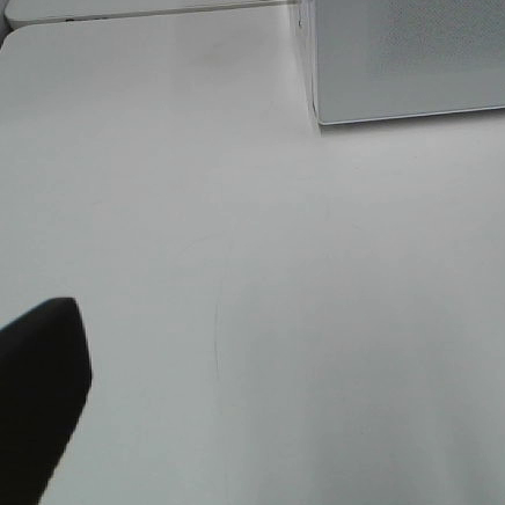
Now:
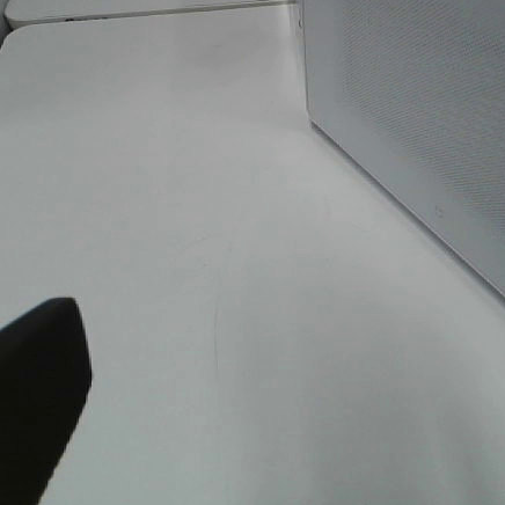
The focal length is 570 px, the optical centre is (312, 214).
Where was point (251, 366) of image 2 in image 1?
[252, 366]
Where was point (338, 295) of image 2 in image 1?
[339, 295]
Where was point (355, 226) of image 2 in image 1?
[355, 226]
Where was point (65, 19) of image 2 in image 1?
[65, 19]
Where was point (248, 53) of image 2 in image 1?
[248, 54]
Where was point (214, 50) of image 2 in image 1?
[215, 50]
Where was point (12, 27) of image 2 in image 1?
[12, 27]
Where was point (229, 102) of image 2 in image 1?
[230, 102]
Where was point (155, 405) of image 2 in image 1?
[156, 406]
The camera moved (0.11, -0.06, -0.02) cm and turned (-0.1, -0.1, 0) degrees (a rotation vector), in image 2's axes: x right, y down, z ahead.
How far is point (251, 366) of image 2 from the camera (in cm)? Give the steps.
Same point in image 1: (252, 366)
Lens distortion: small
Corrected for the turn = (252, 366) rotated by (0.1, 0.1, 0) degrees = (253, 365)
Parallax in x = 253 - 251 = 2 px, too small to triangulate
Depth by eye ≈ 38.3 cm
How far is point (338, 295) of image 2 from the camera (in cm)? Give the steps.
Same point in image 1: (339, 295)
Lens distortion: small
Corrected for the turn = (339, 295) rotated by (0.1, 0.1, 0) degrees = (340, 294)
Parallax in x = 340 - 338 = 2 px, too small to triangulate
Depth by eye ≈ 41.7 cm
